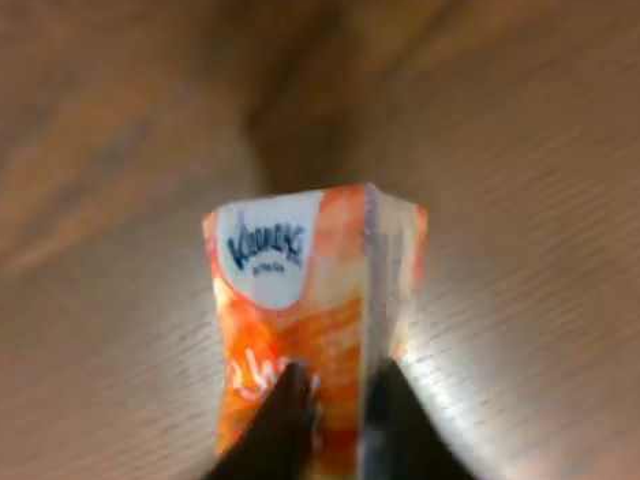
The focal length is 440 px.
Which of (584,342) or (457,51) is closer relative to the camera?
(457,51)

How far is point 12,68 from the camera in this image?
0.461 ft

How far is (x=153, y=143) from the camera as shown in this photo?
147 mm

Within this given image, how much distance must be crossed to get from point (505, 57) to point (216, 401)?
0.16m

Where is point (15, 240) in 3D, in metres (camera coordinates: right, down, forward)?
(-0.107, 0.000, 0.159)

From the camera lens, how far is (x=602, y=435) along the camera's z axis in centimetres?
18.1

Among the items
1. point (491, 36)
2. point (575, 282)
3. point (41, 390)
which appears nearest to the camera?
point (491, 36)

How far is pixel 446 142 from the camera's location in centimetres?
14.4

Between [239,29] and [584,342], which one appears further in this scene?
[584,342]

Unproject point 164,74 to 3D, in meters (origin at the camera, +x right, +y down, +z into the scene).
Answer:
(-0.048, -0.052, 0.140)

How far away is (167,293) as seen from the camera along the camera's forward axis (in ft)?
0.54

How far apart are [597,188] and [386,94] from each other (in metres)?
0.08

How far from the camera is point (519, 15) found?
0.431ft

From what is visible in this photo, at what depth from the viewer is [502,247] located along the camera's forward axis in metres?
0.15

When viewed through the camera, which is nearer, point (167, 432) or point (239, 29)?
point (239, 29)

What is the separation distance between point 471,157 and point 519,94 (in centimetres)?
2.4

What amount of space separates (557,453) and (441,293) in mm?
94

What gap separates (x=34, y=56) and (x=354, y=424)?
5.66 inches

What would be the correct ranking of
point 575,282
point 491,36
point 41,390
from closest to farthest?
point 491,36 → point 575,282 → point 41,390

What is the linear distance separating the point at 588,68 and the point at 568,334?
0.10 m

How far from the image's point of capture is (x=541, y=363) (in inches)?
6.71

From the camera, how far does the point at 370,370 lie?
0.267 feet

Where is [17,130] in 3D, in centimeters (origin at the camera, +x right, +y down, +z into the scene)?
(-9.8, -3.6, 14.7)
